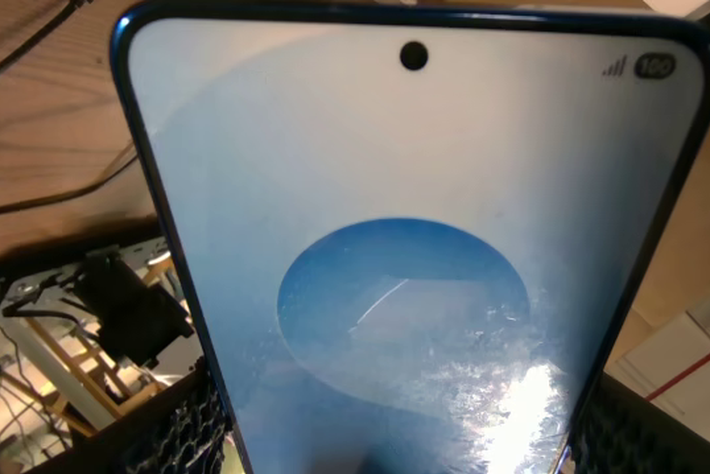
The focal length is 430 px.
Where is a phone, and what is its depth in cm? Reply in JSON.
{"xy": [416, 163], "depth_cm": 6.7}
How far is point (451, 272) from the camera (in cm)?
7.8
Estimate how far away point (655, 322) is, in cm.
86.8
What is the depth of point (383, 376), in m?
0.09
